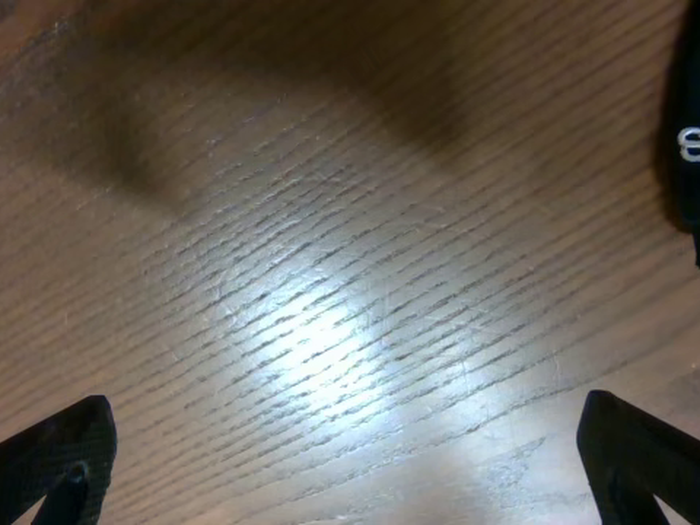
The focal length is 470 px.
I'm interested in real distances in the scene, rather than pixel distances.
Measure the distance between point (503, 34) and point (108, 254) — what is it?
4.83 inches

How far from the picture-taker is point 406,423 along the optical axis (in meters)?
0.165

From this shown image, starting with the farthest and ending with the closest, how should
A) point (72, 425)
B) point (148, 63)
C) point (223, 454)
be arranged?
point (223, 454) → point (148, 63) → point (72, 425)

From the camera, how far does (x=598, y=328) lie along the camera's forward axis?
15.3 centimetres

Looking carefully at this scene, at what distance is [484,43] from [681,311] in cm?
10.7

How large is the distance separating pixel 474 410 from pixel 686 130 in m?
0.105

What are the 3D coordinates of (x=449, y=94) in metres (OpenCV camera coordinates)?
(0.026, -0.044, 0.123)

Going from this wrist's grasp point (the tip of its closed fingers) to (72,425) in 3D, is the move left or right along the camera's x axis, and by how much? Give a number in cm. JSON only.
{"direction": "left", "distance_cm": 4.6}

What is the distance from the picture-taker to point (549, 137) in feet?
0.422

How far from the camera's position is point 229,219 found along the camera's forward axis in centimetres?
13.3

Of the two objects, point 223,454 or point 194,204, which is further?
point 223,454

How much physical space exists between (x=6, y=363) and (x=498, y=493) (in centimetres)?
17.8

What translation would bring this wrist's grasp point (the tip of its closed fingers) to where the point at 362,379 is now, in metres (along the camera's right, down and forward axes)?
(0.006, 0.004, 0.062)

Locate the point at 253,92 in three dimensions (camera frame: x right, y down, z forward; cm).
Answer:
(-2.5, -4.4, 12.1)

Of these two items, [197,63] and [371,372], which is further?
[371,372]

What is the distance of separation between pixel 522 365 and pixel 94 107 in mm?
149

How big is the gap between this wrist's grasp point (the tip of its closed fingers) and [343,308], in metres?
0.055

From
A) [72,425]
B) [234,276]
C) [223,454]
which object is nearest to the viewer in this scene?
[72,425]

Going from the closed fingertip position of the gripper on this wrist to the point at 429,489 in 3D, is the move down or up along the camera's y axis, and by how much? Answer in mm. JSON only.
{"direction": "down", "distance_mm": 51}

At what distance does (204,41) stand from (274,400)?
11.0 cm

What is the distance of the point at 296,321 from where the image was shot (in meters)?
0.147

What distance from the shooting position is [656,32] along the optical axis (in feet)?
0.393

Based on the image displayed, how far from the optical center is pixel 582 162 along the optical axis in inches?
5.19

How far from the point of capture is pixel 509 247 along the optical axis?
0.141 m

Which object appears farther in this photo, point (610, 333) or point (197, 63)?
point (610, 333)

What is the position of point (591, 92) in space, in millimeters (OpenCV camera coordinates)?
(64, -45, 125)

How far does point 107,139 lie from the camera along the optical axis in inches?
4.84
